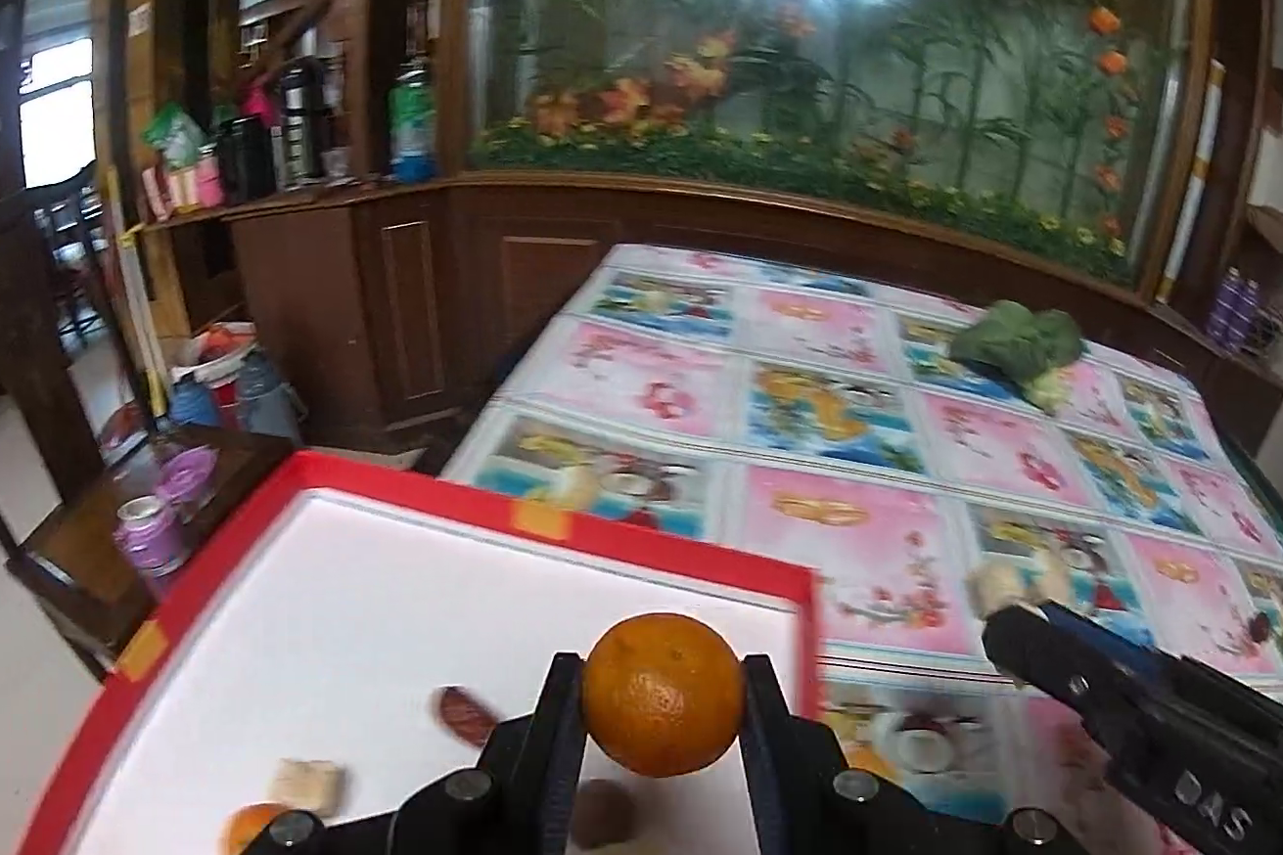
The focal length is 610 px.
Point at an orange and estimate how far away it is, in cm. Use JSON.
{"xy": [660, 681], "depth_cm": 10.2}
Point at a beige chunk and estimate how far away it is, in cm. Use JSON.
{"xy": [312, 787], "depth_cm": 15.6}
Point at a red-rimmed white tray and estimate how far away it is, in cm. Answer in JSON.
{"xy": [355, 588], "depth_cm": 24.0}
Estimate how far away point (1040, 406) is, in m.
0.468
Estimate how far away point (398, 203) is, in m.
1.158
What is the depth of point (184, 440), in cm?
72.7
